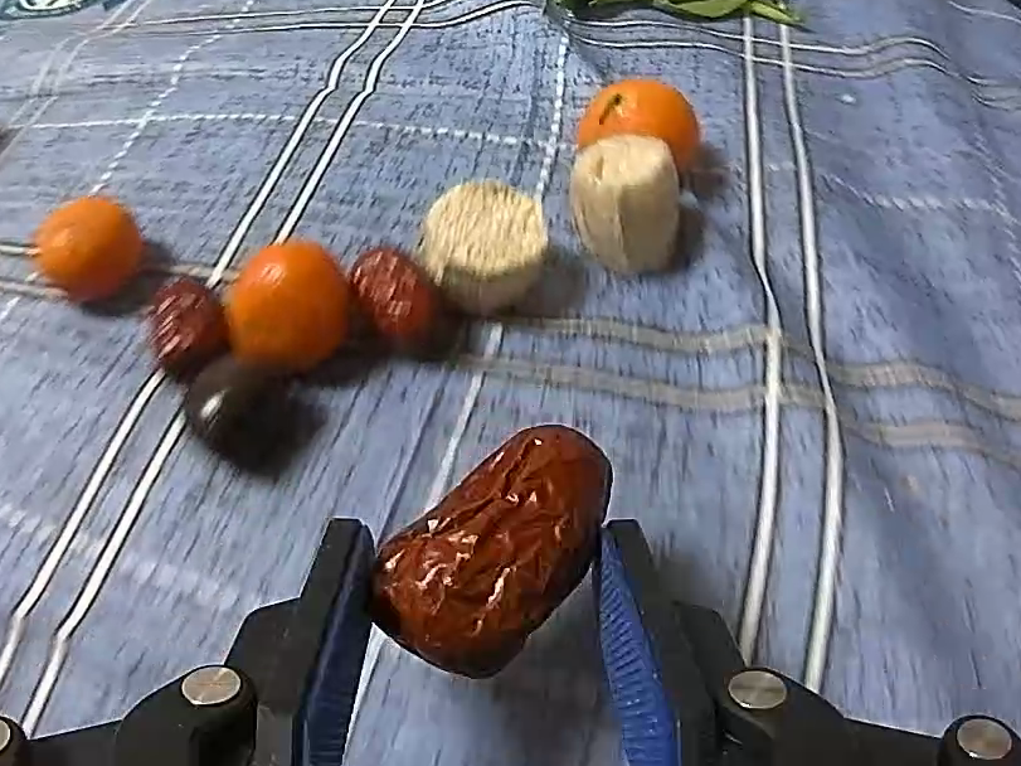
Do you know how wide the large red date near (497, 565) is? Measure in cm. Around 2.3 centimetres, I'd say.
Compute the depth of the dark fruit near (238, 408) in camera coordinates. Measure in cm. That's 16.3 centimetres.
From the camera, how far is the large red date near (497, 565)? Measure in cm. Somewhere near 10.4 centimetres.
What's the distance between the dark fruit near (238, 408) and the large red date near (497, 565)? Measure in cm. Just about 8.2 centimetres.
